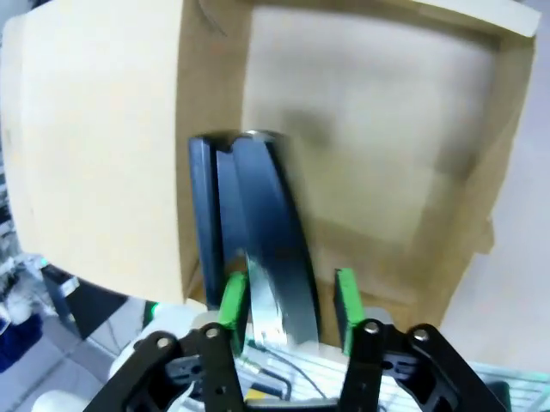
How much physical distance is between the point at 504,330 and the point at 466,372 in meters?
0.237

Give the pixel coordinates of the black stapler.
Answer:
[258,249]

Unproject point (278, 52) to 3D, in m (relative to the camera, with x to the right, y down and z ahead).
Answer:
(0.003, -0.117, 0.210)

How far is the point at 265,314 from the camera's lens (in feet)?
0.512

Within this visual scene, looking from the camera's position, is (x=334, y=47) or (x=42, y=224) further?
(x=42, y=224)

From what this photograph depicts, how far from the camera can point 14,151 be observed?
20.6 centimetres

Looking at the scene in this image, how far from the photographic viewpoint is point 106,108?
0.171m

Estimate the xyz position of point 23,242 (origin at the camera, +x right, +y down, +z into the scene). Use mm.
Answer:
(-250, 31, 239)

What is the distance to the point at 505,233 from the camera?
0.663 ft

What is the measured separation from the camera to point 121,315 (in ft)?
7.067

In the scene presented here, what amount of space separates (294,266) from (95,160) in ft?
0.499

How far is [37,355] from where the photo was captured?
2.431m

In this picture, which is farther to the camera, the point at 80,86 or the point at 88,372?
the point at 88,372

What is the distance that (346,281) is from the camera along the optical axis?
0.140 meters

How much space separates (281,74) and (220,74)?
48 millimetres

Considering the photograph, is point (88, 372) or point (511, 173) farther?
point (88, 372)

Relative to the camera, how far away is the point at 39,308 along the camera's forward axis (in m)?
1.798

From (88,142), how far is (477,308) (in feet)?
1.132
